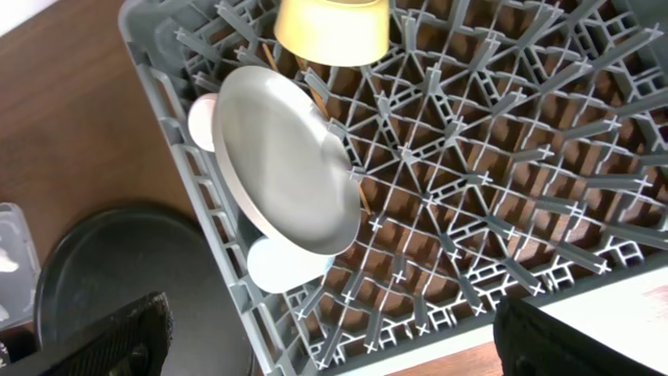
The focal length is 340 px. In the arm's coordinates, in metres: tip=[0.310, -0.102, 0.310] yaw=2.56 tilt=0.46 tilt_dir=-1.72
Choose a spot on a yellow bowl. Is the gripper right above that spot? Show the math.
Yellow bowl: pixel (332, 31)
Spot straight below the gripper: (386, 215)
Offset right in the image ≈ -0.044 m
Offset up in the image ≈ 0.170 m
Image right, in the arm's axes = (cos(yaw), sin(yaw)) = (cos(2.56), sin(2.56)) = (-0.836, 0.549)
Image up, in the arm's axes = (-sin(yaw), cos(yaw)) = (-0.549, -0.836)
Move = offset right × image right + offset up × image up = -0.044 × (-0.836, 0.549) + 0.170 × (-0.549, -0.836) = (-0.057, -0.166) m
Goal = tip + move = (0.310, -0.102) + (-0.057, -0.166) = (0.253, -0.268) m
Distance to move = √((-0.057)² + (-0.166)²) = 0.176 m
Lined up (within 0.02 m)? 0.176 ≥ 0.02, so no
